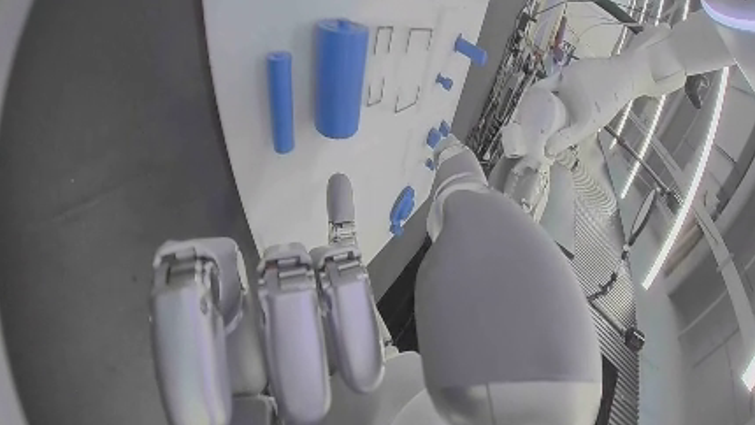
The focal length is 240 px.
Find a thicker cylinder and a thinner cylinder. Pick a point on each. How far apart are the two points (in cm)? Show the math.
Thicker cylinder: pixel (339, 79), depth ~ 13.0 cm
Thinner cylinder: pixel (280, 100), depth ~ 11.6 cm
Gap in the image plane ~ 3.4 cm
Depth gap = 13.0 - 11.6 = 1.4 cm
Straight-line distance = sqrt(gap in the image plane**2 + depth gap**2) = sqrt(3.4**2 + 1.4**2) = 3.7 cm
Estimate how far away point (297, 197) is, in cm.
19.1
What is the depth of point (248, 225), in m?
0.157
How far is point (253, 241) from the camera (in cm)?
16.9
